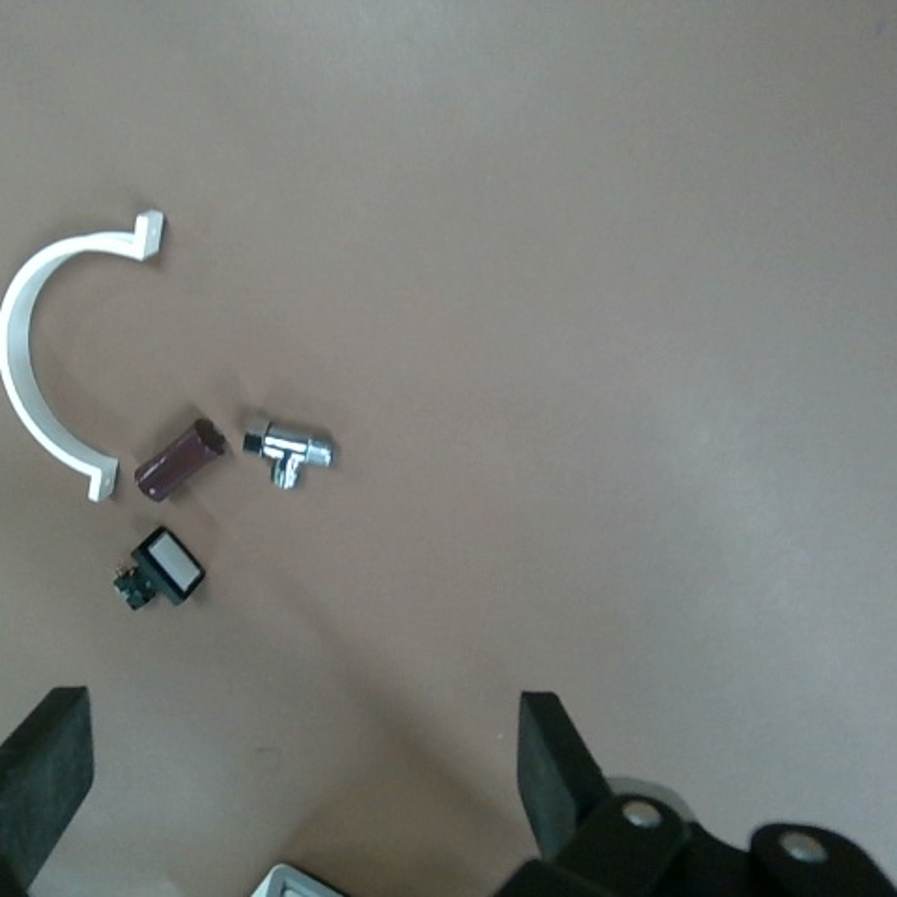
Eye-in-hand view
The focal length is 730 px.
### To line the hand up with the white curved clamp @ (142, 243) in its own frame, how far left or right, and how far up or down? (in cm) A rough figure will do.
12 to the left, 17 up

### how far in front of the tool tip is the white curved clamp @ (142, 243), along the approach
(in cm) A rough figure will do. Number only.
29

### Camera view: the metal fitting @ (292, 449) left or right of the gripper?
left

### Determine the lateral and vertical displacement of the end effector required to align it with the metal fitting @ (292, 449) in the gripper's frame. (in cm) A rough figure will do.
3 to the left, 4 up

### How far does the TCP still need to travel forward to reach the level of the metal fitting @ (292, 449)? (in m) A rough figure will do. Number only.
0.31

